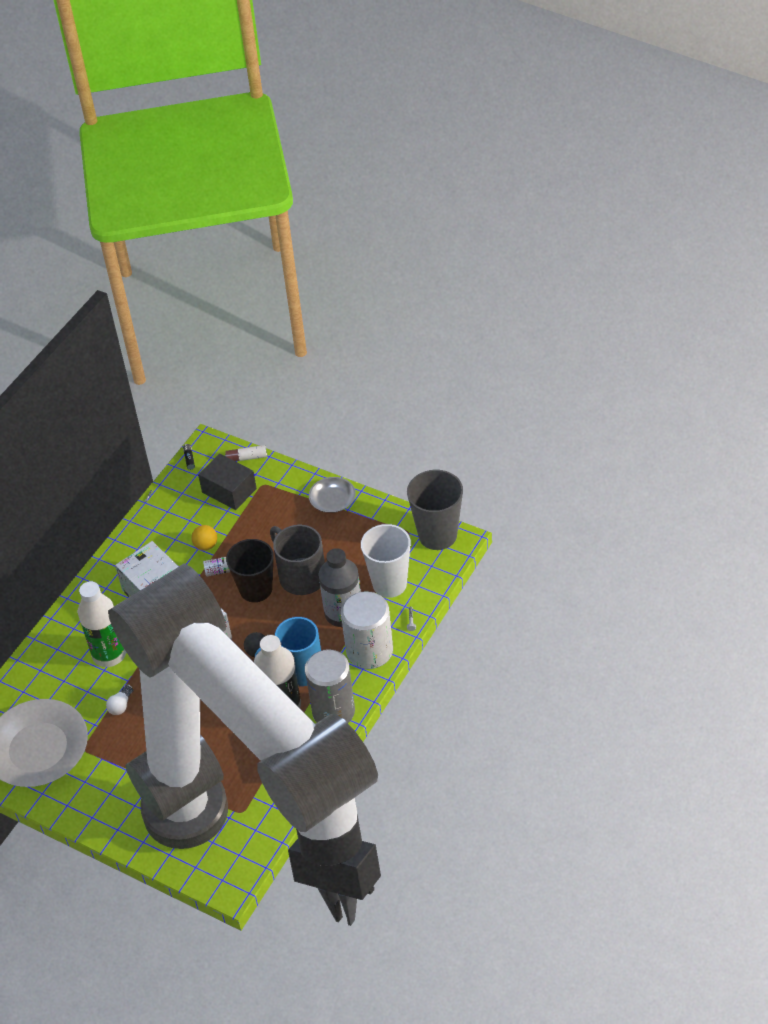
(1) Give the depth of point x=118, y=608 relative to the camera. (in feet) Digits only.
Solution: 6.9
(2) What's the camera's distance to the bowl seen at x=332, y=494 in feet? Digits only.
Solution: 9.9
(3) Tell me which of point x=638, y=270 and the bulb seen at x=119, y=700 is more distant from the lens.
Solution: point x=638, y=270
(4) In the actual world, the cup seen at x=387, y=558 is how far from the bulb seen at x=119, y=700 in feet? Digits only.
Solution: 1.6
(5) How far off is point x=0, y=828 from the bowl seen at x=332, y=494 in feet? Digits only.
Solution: 3.1
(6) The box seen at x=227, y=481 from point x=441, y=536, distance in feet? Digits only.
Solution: 1.3
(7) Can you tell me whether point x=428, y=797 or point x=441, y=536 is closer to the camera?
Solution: point x=441, y=536
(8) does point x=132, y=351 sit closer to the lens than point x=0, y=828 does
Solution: No
